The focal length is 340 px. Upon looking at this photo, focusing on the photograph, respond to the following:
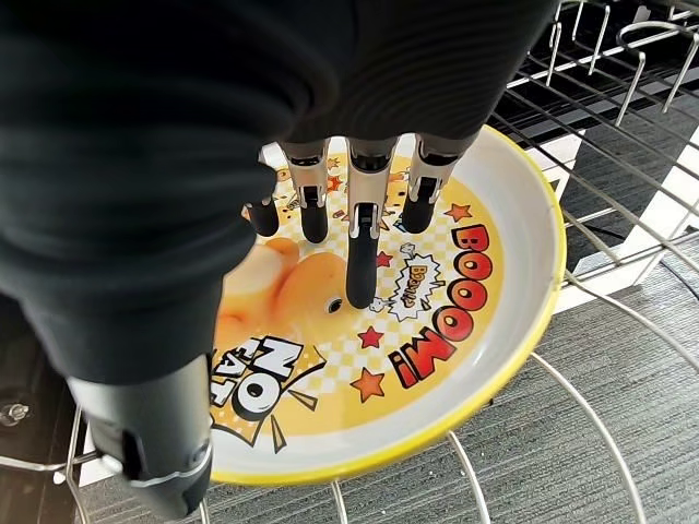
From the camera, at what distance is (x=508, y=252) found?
14.7 centimetres

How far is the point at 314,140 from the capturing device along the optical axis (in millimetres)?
101

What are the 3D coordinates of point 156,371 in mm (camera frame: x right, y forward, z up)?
(-33, 64, -17)

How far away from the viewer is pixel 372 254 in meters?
0.135

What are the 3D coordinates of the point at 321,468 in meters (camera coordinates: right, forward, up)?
(-0.003, 0.106, -0.058)

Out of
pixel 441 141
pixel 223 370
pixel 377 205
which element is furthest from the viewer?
pixel 223 370

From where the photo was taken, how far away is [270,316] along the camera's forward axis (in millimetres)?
154

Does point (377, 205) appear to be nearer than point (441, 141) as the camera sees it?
No

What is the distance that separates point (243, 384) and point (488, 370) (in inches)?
3.66

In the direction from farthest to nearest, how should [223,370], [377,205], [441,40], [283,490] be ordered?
[283,490] → [223,370] → [377,205] → [441,40]

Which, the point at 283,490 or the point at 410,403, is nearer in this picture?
the point at 410,403

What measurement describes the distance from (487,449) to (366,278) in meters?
0.491

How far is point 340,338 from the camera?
0.466 ft

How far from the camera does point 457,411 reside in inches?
3.79

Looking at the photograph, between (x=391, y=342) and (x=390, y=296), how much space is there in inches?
0.84

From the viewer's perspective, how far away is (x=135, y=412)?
67mm

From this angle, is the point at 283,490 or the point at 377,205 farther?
the point at 283,490

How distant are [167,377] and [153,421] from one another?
0.012m

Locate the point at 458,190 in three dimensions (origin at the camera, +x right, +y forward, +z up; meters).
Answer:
(0.062, 0.168, 0.044)

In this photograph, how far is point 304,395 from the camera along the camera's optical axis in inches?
5.20

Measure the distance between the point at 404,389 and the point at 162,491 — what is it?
0.259ft

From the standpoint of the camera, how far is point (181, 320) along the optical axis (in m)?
0.062

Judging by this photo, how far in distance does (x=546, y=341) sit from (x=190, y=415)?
2.107 feet
